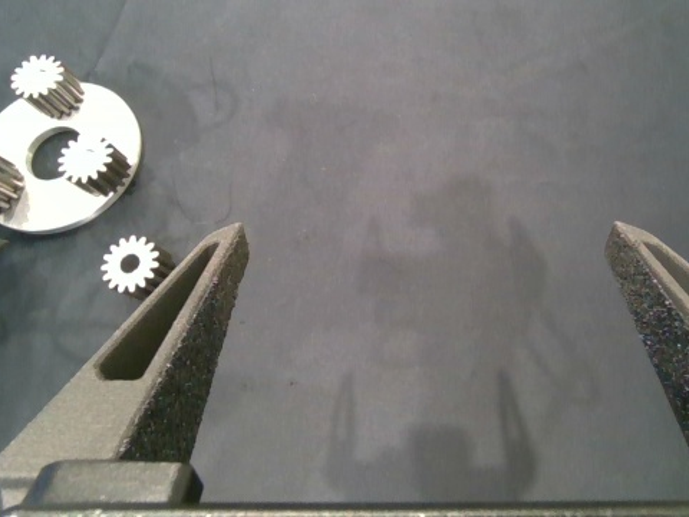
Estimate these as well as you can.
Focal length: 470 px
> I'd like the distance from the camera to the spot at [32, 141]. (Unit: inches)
Around 16.3 in
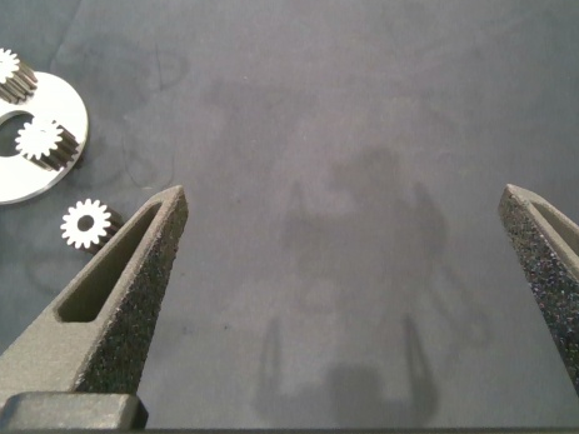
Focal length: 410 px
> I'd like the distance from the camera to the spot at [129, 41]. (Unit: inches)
Around 16.8 in
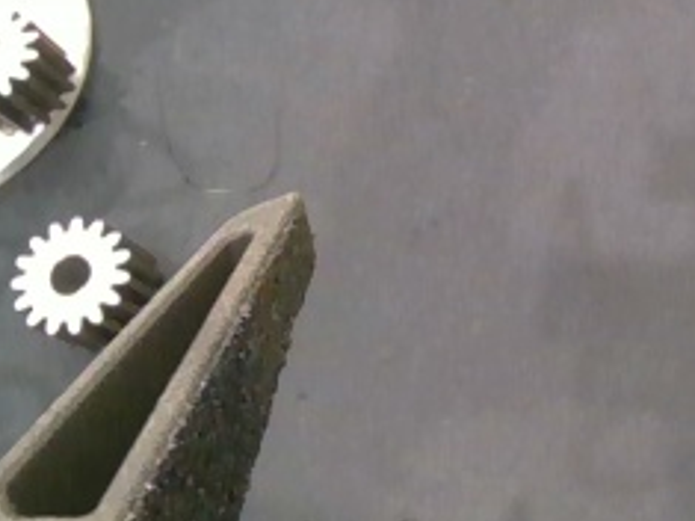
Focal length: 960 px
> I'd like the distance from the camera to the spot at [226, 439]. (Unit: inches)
Around 4.1 in
